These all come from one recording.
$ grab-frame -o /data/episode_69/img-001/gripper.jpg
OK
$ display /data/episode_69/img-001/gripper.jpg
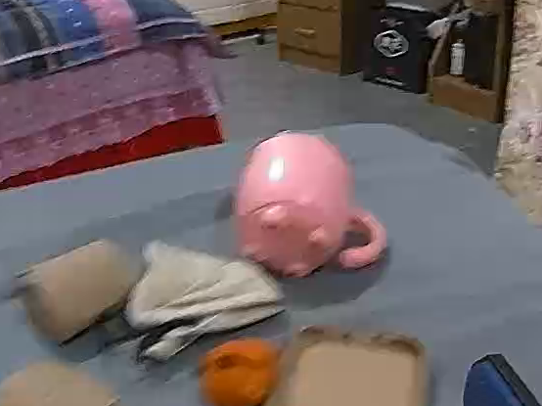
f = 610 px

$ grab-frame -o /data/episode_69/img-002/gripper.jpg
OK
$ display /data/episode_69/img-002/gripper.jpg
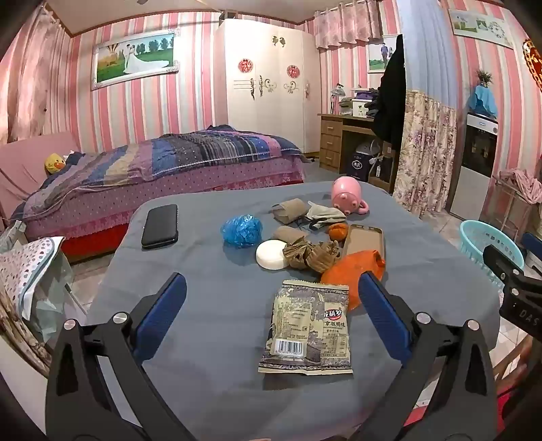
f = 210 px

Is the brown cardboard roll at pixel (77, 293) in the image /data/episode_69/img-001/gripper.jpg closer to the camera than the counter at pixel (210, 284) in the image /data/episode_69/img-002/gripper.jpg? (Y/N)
N.
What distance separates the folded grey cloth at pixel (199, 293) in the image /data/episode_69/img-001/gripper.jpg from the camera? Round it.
0.34 m.
